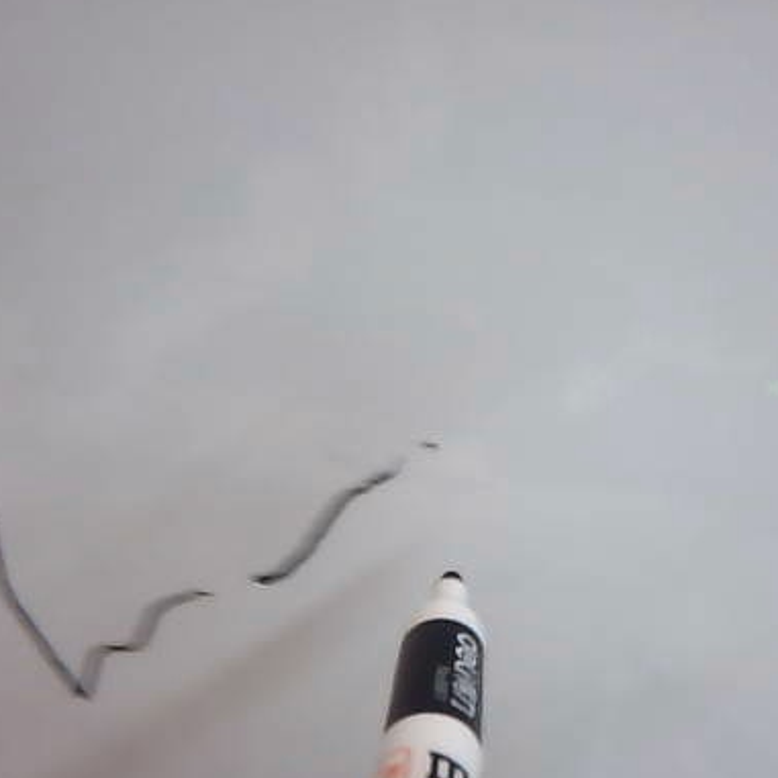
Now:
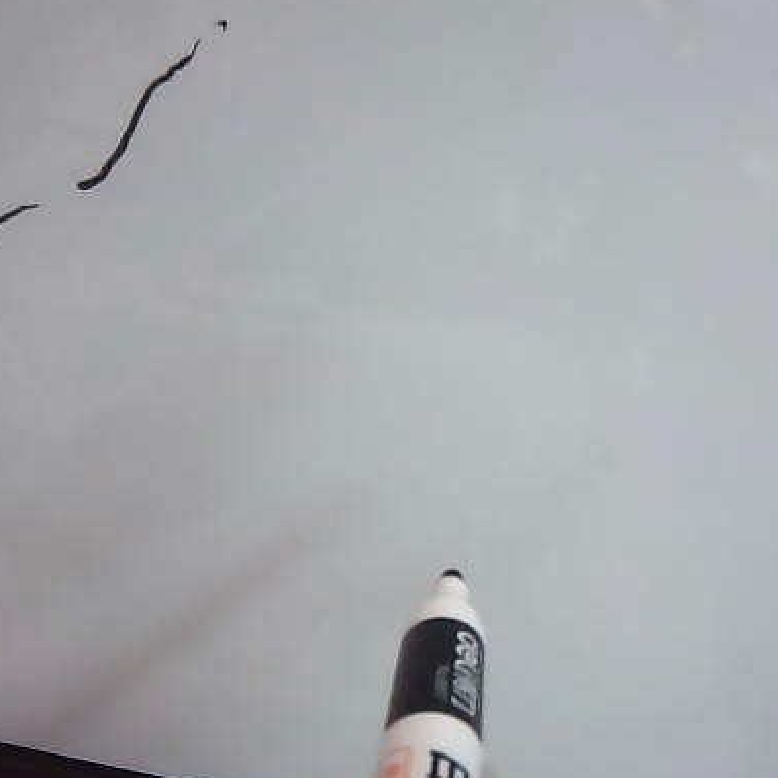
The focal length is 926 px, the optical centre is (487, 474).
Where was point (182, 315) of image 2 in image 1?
[360, 713]
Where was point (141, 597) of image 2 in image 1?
out of view
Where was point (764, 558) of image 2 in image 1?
out of view
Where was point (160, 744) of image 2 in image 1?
out of view
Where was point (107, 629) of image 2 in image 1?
out of view
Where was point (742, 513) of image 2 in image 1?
out of view
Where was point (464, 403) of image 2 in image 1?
out of view
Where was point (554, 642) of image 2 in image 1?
out of view
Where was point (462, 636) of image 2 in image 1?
on the gripper
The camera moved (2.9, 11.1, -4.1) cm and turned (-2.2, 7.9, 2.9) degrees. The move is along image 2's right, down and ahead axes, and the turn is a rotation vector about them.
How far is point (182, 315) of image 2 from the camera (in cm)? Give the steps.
Match in image 1: (360, 713)
Lens distortion: small
Without the rotation = (360, 713) rotated by (2.2, -7.9, -2.9) degrees = (240, 691)
Shift in y = 691 - 315 = 376 px
Pixels from centre = 691 - 474 = 217 px
Depth = (focal length * move down - pixels from centre * move ahead) / shift = (926 * 11.1 - 217 * (-4.1)) / 376 = (10278.6 - (-889.7)) / 376 = 11168.3 / 376 = 29.7 cm
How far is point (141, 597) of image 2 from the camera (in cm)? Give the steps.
Match in image 1: out of view, so can't triangulate
Estimated depth: about 34.8 cm
